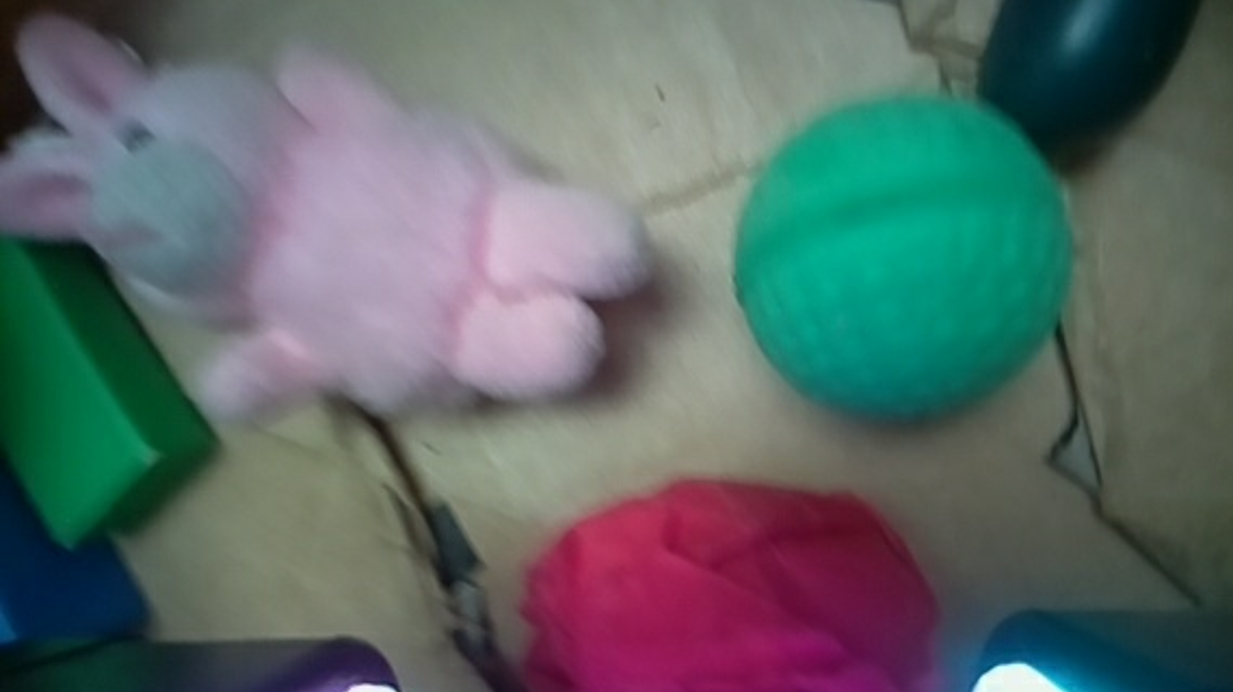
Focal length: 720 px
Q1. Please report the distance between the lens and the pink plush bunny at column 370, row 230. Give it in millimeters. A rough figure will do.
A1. 88 mm.

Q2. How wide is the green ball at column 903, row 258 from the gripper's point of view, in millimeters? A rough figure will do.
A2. 37 mm.

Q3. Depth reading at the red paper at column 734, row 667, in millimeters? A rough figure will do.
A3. 67 mm.

